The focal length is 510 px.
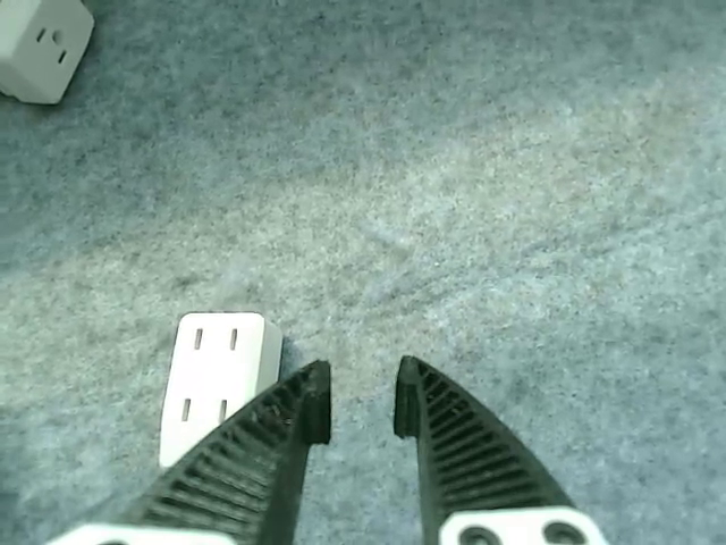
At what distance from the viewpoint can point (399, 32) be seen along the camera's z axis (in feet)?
0.744

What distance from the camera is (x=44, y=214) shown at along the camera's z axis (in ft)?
0.677

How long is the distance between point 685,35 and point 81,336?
0.269 m

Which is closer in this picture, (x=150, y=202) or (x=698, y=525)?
(x=698, y=525)

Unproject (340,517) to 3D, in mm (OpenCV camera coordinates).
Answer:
(-11, 76, 161)

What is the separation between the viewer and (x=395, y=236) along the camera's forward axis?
0.629 feet

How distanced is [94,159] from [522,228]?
0.176 metres

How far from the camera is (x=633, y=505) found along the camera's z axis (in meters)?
0.157

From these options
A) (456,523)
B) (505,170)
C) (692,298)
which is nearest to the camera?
(456,523)

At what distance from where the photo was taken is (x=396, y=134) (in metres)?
0.208

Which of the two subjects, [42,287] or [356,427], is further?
[42,287]

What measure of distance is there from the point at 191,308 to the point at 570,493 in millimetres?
142

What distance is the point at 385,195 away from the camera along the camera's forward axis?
0.198 meters

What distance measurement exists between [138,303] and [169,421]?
0.177 feet

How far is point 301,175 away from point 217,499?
0.143 m

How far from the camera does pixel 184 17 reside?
23.9 cm

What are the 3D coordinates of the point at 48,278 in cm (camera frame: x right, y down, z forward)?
(-12.5, 0.2, 19.6)

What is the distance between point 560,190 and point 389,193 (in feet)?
0.213

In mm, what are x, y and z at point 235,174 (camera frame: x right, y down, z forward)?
(-56, -40, 206)

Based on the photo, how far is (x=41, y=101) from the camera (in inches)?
8.66

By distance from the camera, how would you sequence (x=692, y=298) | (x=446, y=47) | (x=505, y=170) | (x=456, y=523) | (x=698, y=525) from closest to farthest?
(x=456, y=523)
(x=698, y=525)
(x=692, y=298)
(x=505, y=170)
(x=446, y=47)

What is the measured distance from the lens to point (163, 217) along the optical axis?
0.201 meters

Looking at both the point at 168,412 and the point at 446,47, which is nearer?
the point at 168,412
